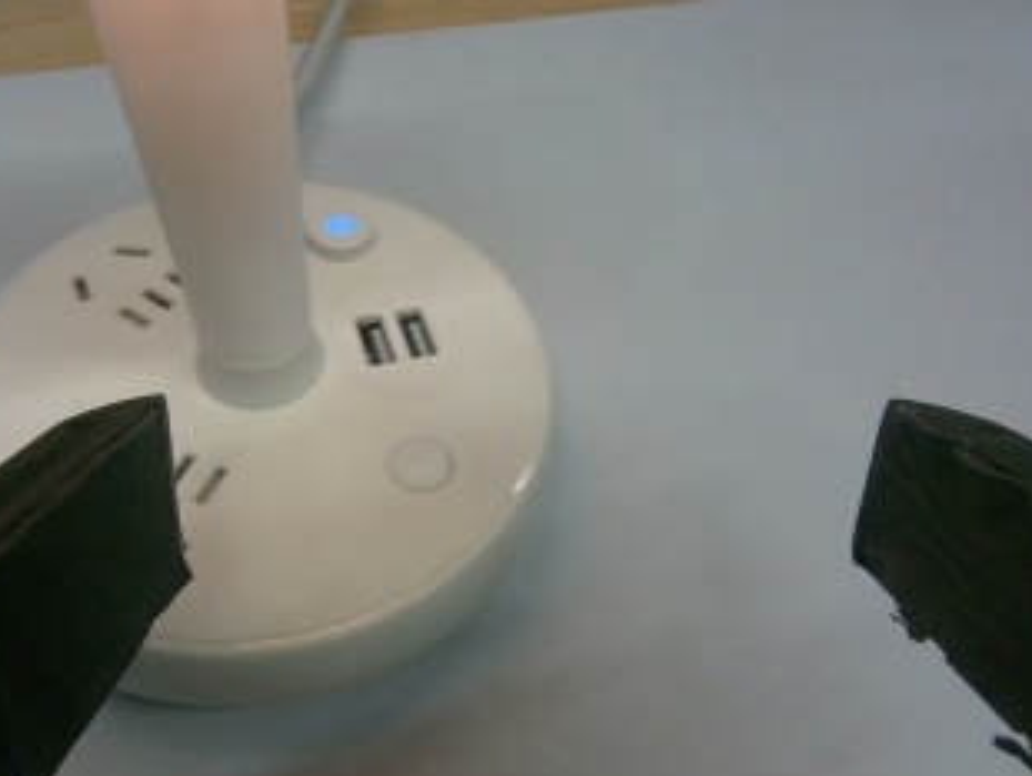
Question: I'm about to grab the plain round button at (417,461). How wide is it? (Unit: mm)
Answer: About 12 millimeters

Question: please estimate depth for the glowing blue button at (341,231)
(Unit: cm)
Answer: About 16.3 centimeters

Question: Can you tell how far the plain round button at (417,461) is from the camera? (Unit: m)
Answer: About 0.133 meters

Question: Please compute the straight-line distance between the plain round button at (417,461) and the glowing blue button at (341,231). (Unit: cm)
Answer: About 6.1 centimeters

